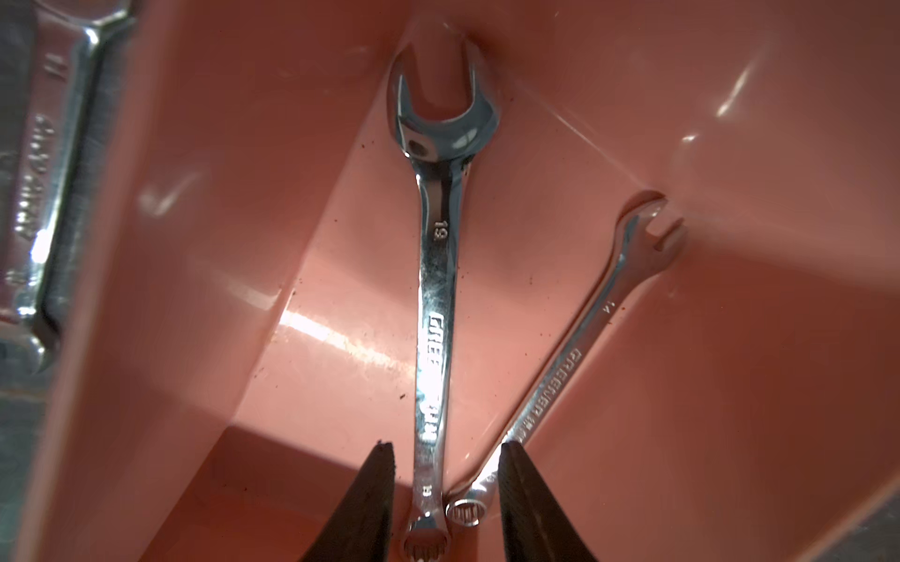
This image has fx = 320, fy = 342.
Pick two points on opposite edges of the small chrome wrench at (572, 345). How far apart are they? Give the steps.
Actual size: about 16.6 cm
Opposite edges: (450, 520), (650, 235)
Size in the image = sqrt((650 - 450)^2 + (520 - 235)^2) = 348 px
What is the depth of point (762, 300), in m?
0.11
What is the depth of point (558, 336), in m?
0.15
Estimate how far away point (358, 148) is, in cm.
11.1
